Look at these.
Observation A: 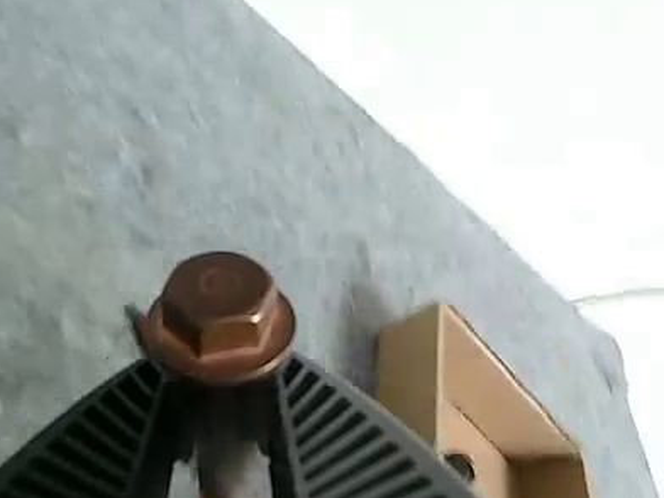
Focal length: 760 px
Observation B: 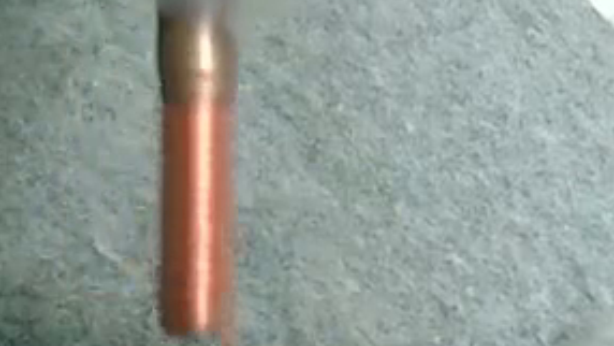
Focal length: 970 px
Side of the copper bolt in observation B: left.
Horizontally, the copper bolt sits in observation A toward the left.
